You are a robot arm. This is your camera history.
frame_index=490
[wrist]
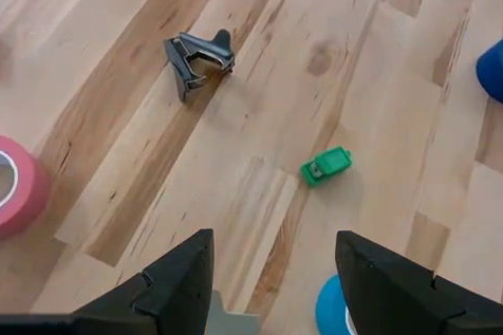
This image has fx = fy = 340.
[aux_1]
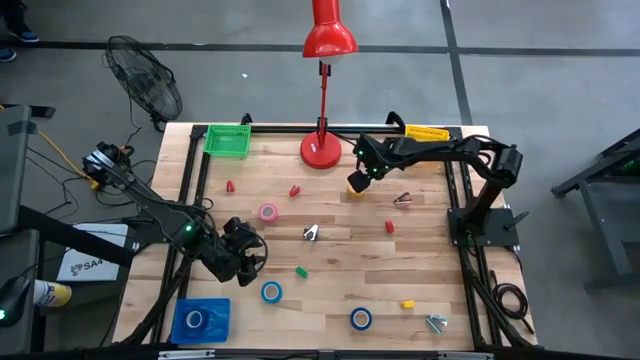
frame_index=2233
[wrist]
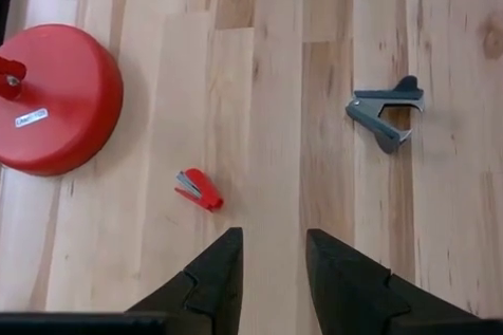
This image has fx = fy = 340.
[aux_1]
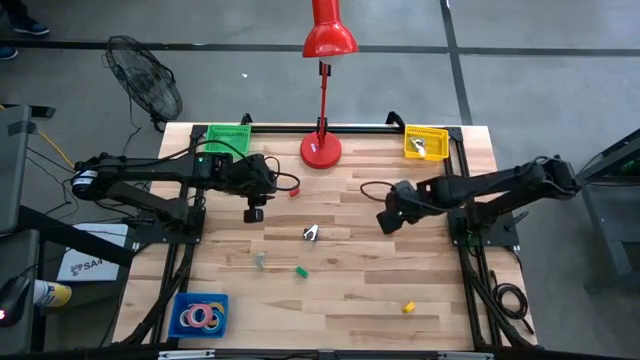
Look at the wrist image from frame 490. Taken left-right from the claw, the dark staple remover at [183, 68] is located 5.4 centimetres left.
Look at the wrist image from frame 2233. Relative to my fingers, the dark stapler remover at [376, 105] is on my right.
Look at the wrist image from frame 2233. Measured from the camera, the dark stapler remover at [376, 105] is 26.8 centimetres away.
